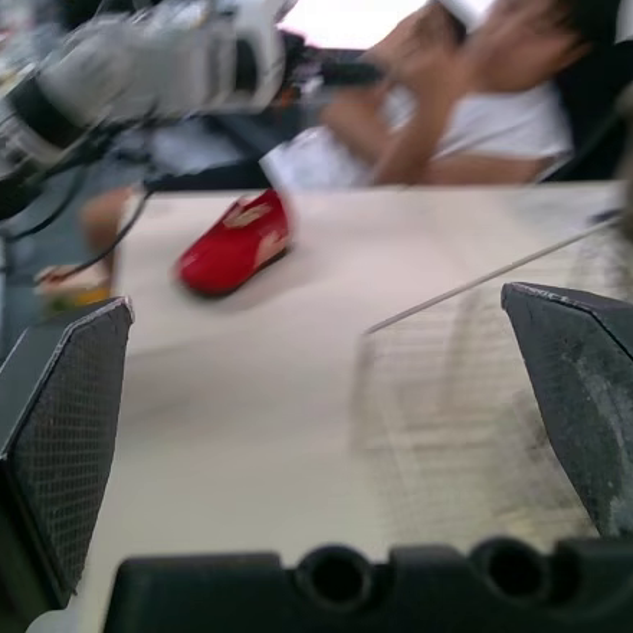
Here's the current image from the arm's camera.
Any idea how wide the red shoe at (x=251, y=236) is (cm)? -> 6.7
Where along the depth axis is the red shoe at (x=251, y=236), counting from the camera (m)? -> 0.573
